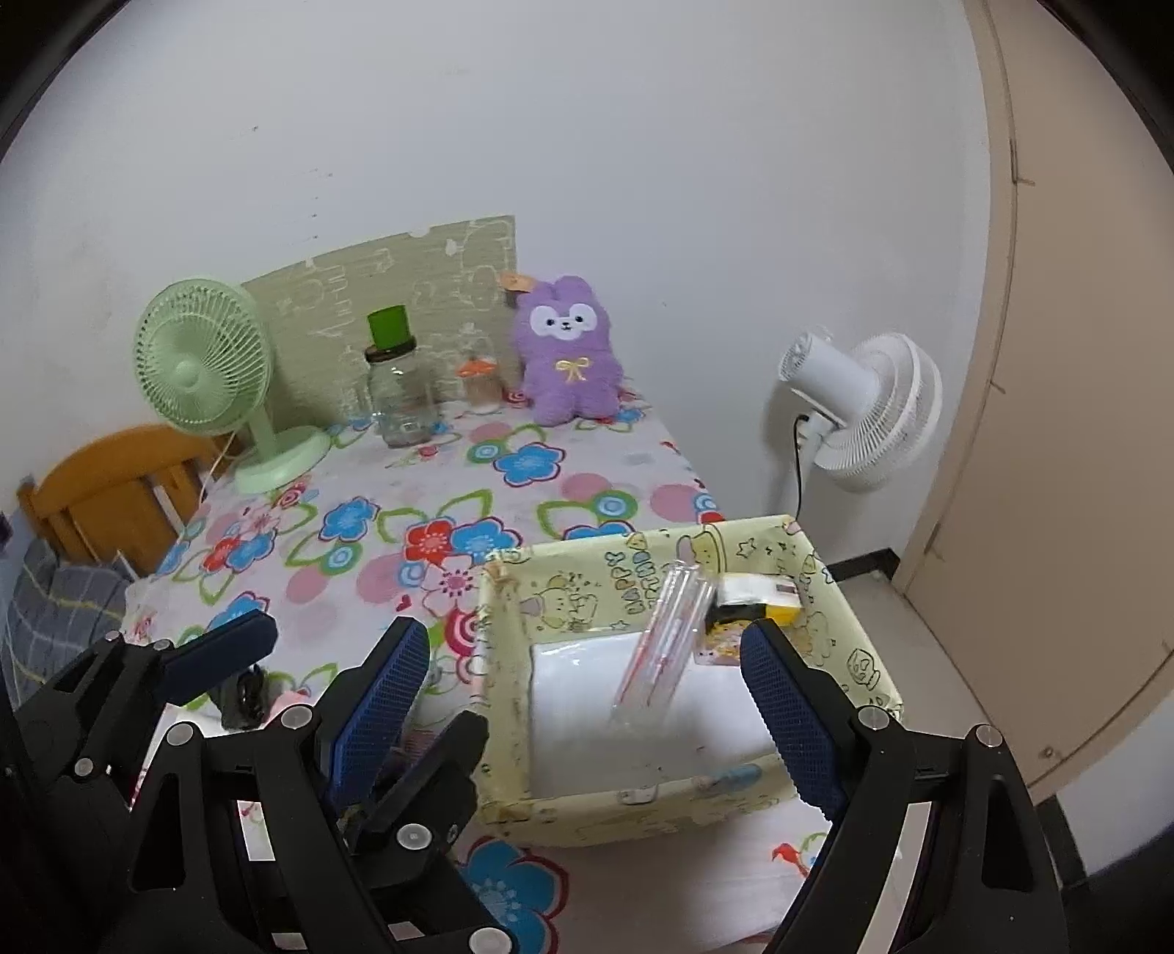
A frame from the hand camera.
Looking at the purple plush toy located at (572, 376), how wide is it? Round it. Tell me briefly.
Around 12 cm across.
